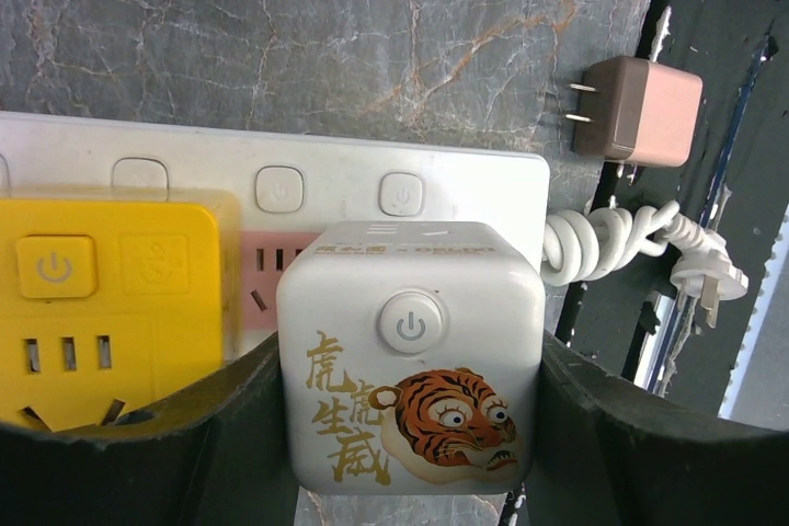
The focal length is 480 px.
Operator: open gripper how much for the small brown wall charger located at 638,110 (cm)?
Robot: Something like 5.1 centimetres.
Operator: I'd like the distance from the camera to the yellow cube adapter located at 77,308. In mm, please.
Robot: Around 94 millimetres.
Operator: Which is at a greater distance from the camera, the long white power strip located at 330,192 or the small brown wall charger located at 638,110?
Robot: The small brown wall charger lies farther out.
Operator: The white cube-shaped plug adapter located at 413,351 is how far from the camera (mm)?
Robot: I'd estimate 97 millimetres.
